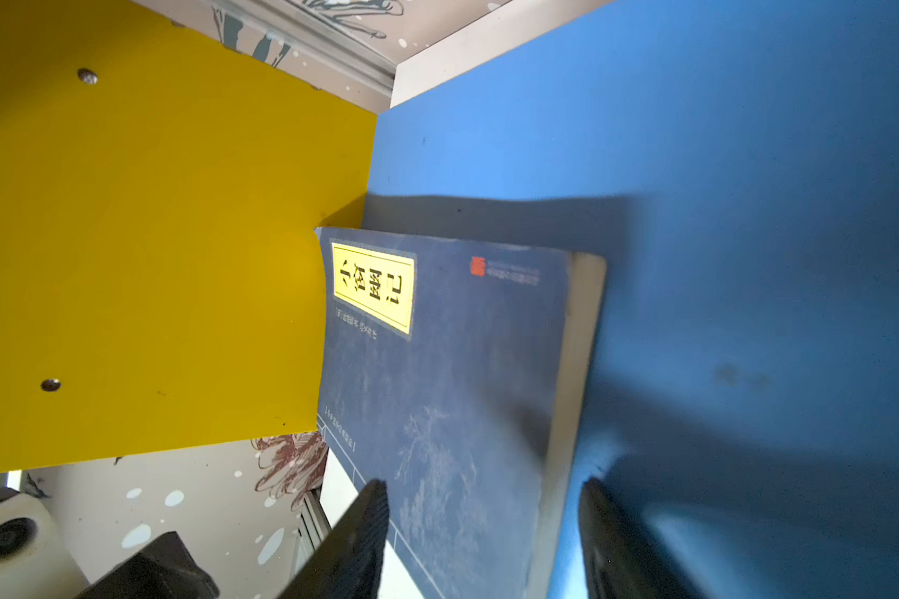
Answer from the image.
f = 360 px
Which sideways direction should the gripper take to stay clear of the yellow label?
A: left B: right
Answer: B
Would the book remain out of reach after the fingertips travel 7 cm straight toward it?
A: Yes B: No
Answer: B
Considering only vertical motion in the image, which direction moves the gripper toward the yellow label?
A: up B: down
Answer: A
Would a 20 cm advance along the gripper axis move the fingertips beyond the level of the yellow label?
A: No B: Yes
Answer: B
